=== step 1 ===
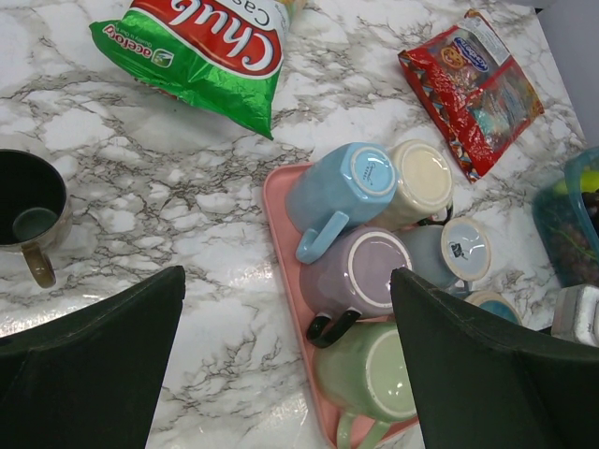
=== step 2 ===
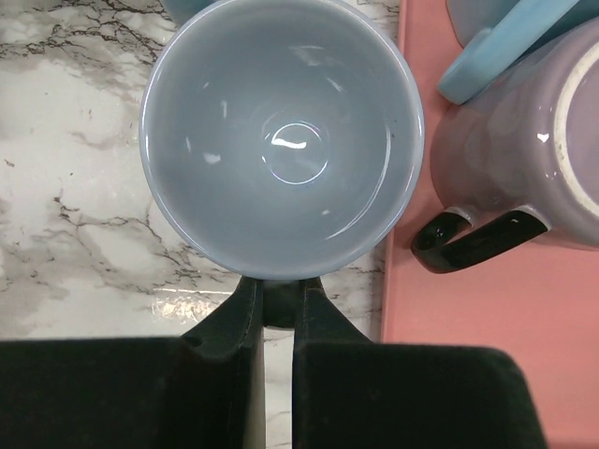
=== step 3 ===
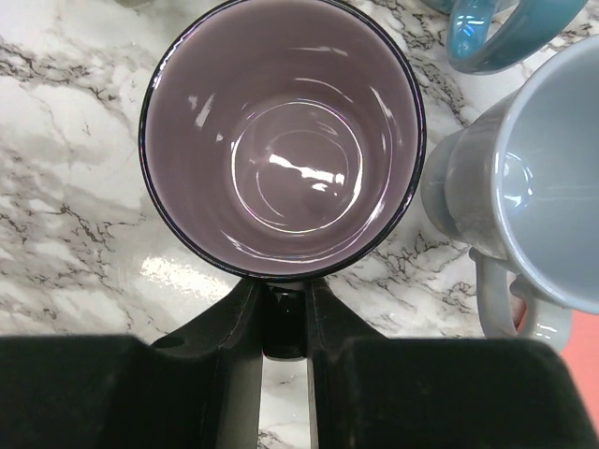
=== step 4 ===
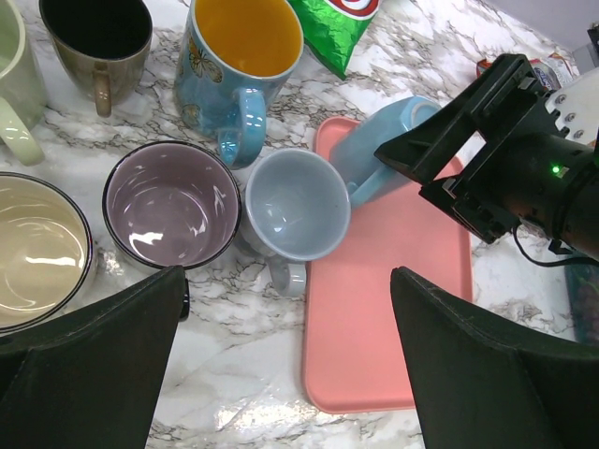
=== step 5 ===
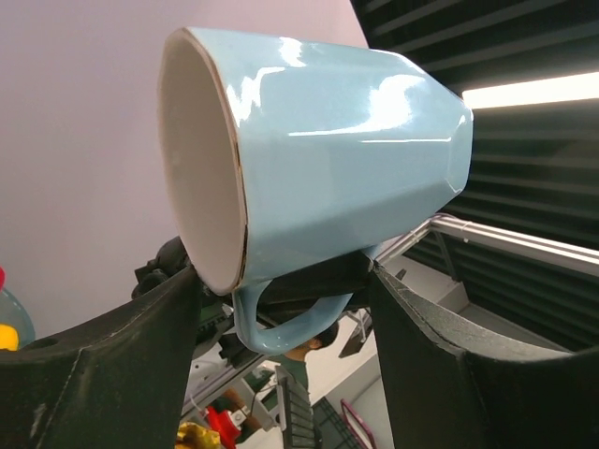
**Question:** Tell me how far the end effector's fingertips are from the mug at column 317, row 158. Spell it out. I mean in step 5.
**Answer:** Seven centimetres

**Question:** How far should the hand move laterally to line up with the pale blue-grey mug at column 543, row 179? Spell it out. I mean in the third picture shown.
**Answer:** Twelve centimetres to the right

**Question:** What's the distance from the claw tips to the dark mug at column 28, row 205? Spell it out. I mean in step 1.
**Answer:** Twenty-seven centimetres

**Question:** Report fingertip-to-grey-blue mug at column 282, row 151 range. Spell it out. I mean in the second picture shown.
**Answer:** Five centimetres

